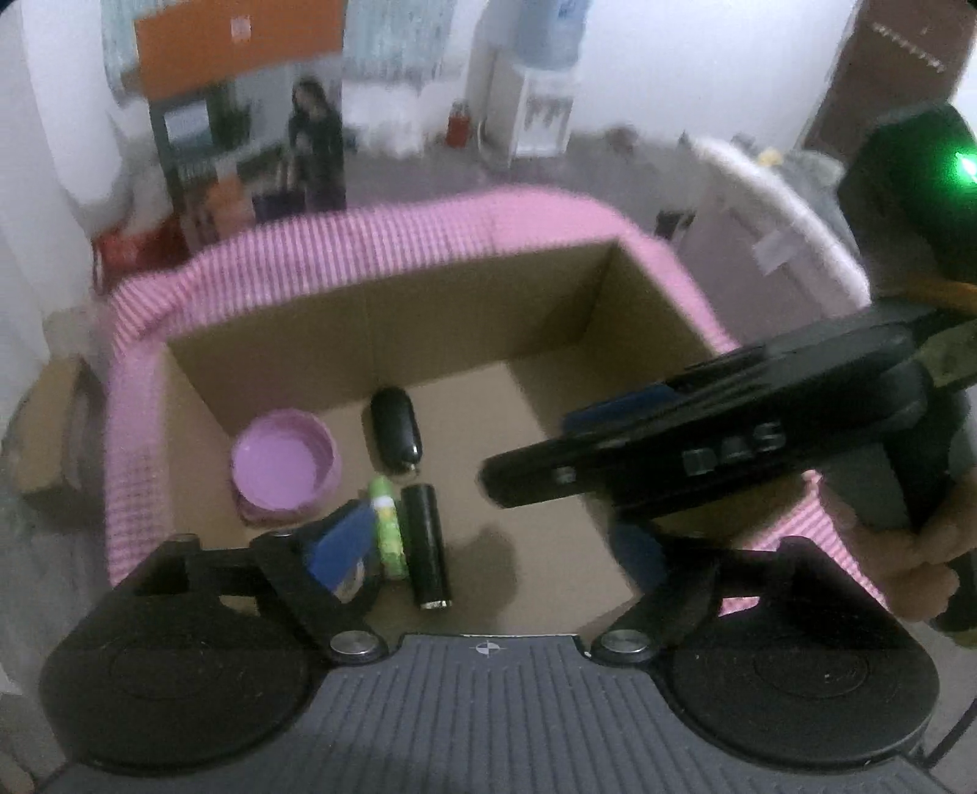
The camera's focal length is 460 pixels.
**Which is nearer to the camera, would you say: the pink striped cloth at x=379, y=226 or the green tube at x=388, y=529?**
the green tube

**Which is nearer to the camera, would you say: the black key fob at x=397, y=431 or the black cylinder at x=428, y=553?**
the black cylinder

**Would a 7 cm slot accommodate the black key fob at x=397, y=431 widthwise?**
yes

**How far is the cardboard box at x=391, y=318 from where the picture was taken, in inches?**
around 10.5 in

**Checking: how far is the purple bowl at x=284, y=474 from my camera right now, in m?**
around 0.264 m

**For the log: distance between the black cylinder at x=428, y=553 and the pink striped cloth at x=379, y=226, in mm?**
around 301 mm

